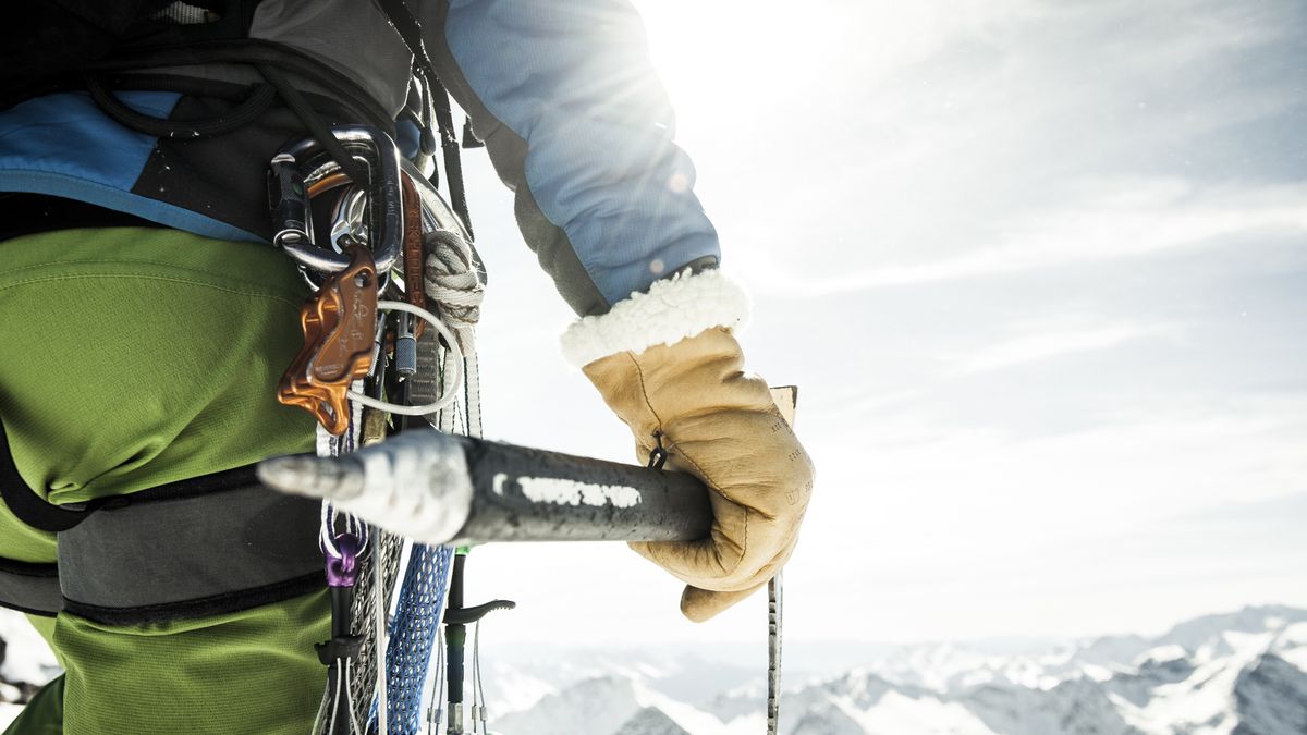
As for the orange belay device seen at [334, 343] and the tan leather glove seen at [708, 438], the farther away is the tan leather glove.
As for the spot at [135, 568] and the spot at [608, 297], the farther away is the spot at [608, 297].
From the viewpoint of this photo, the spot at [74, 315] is 570 mm away.
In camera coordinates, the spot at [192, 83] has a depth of 626 mm.
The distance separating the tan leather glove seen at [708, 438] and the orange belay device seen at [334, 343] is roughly 264 mm.
